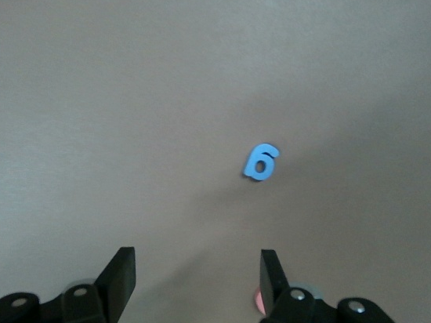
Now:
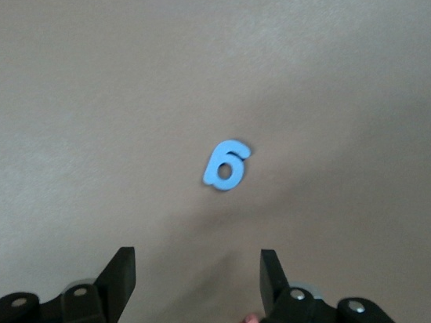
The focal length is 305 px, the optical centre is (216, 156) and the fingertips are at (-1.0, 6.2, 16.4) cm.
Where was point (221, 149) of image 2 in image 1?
[258, 150]
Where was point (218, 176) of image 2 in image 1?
[255, 170]
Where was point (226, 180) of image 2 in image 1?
[260, 173]
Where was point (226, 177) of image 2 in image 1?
[261, 171]
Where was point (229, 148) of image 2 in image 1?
[264, 149]
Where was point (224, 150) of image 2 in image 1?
[260, 151]
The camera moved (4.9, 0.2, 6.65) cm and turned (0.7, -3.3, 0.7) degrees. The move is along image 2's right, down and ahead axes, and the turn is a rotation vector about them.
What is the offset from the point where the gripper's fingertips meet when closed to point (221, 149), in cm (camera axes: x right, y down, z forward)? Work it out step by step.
Match in image 1: (258, 150)
Lens distortion: small
With the camera's turn undone = (258, 150) rotated by (-0.7, 3.3, -0.7) degrees = (276, 153)
Parallax in x = 276 - 221 = 55 px
Pixels from centre = 276 - 216 = 60 px
Depth = (focal length * move right - pixels from centre * move ahead) / parallax = (305 * 4.9 - 60 * 6.65) / 55 = (1494.5 - 399) / 55 = 1095.5 / 55 = 19.9 cm
Right of the camera = (x - centre x) * depth / focal length = (221 - 216) * 19.9 / 305 = 0.3 cm
Down from the camera = (y - centre y) * depth / focal length = (149 - 156) * 19.9 / 305 = -0.5 cm
Offset = (right, down, depth) - fingertips = (0.3, -0.5, 19.9) - (-1.0, 6.2, 16.4) = (1.3, -6.7, 3.5) cm
Would closing now pinch that exact spot? no
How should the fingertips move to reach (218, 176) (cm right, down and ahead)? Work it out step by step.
Match in image 1: (255, 170)
Lens distortion: small
With the camera's turn undone = (255, 170) rotated by (-0.7, 3.3, -0.7) degrees = (273, 173)
Parallax in x = 273 - 218 = 55 px
Pixels from centre = 273 - 216 = 57 px
Depth = (focal length * move right - pixels from centre * move ahead) / parallax = (305 * 4.9 - 57 * 6.65) / 55 = (1494.5 - 379.05) / 55 = 1115.45 / 55 = 20.3 cm
Right of the camera = (x - centre x) * depth / focal length = (218 - 216) * 20.3 / 305 = 0.1 cm
Down from the camera = (y - centre y) * depth / focal length = (176 - 156) * 20.3 / 305 = 1.3 cm
Offset = (right, down, depth) - fingertips = (0.1, 1.3, 20.3) - (-1.0, 6.2, 16.4) = (1.1, -4.9, 3.9) cm
Would closing now pinch that exact spot? no
